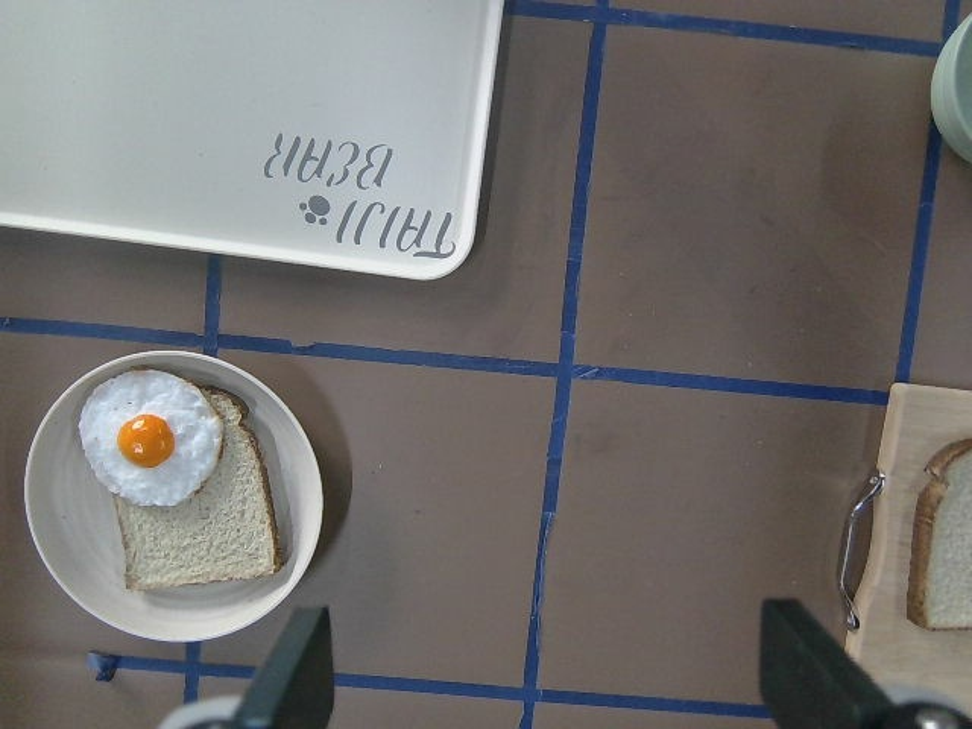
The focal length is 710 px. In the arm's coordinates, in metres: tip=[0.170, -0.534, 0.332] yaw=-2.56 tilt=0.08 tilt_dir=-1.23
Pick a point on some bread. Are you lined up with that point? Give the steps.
Bread: pixel (939, 577)
Spot straight below the gripper: (499, 430)
Error right in the image ≈ 0.299 m
Error up in the image ≈ -0.107 m
Image right, in the arm's axes = (cos(yaw), sin(yaw)) = (cos(-2.56), sin(-2.56)) = (-0.836, -0.549)
Image up, in the arm's axes = (-sin(yaw), cos(yaw)) = (0.549, -0.836)
Move = error right · image right + error up · image up = 0.299 · (-0.836, -0.549) + (-0.107) · (0.549, -0.836) = (-0.309, -0.075) m
Goal = tip + move = (0.170, -0.534) + (-0.309, -0.075) = (-0.139, -0.609) m
Length of the move = √((-0.309)² + (-0.075)²) = 0.318 m
Lined up (within 0.02 m)? 0.318 ≥ 0.02, so no
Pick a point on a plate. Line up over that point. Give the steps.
Plate: pixel (76, 532)
Spot straight below the gripper: (499, 430)
Error right in the image ≈ -0.291 m
Error up in the image ≈ -0.061 m
Image right, in the arm's axes = (cos(yaw), sin(yaw)) = (cos(-2.56), sin(-2.56)) = (-0.836, -0.549)
Image up, in the arm's axes = (-sin(yaw), cos(yaw)) = (0.549, -0.836)
Move = error right · image right + error up · image up = -0.291 · (-0.836, -0.549) + (-0.061) · (0.549, -0.836) = (0.210, 0.211) m
Goal = tip + move = (0.170, -0.534) + (0.210, 0.211) = (0.380, -0.323) m
Length of the move = √(0.210² + 0.211²) = 0.298 m
Already lined up (within 0.02 m)? 0.298 ≥ 0.02, so no
